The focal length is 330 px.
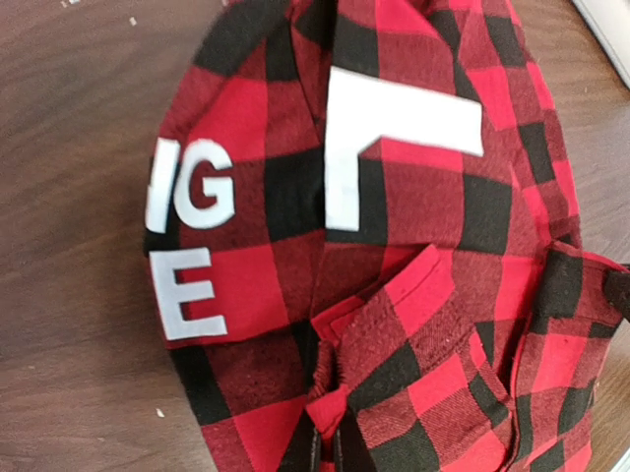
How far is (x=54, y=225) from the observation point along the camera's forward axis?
0.394 ft

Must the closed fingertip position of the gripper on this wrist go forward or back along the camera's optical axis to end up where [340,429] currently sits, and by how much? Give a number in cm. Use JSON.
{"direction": "back", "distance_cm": 1.8}

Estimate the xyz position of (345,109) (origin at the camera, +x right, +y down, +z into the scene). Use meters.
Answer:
(0.009, -0.056, 0.129)

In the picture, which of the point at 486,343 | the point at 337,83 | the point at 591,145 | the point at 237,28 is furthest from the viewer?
the point at 591,145

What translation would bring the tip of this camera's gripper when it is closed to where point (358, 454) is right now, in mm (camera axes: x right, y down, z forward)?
(7, -6, -29)

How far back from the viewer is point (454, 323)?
12.7 centimetres

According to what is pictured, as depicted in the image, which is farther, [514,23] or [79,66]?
[514,23]

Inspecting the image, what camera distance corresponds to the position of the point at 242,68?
0.420 feet

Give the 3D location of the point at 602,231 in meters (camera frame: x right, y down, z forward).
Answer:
(0.228, -0.012, 0.204)

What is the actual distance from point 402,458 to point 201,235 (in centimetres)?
12.7

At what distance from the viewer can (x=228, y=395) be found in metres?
0.128

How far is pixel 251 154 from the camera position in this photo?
0.448 ft

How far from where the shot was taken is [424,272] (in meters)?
0.123

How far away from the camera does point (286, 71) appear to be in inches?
5.45

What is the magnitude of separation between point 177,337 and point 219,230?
4.7 centimetres

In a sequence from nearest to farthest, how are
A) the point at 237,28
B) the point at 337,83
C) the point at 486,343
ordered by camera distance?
the point at 237,28, the point at 337,83, the point at 486,343

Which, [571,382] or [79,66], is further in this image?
[571,382]

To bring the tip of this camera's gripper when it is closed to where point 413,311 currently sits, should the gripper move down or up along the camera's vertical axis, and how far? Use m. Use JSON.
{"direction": "up", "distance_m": 0.028}

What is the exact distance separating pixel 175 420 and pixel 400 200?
0.140m

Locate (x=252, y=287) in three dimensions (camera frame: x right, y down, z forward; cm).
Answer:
(-2.8, 1.7, 12.9)

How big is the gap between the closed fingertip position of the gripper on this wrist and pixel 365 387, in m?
0.021

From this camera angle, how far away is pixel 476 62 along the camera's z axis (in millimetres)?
161

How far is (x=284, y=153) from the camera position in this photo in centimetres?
13.7

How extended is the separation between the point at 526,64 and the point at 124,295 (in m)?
0.273

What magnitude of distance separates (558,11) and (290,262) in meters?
0.362

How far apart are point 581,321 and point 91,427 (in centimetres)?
27.0

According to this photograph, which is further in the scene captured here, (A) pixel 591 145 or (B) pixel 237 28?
(A) pixel 591 145
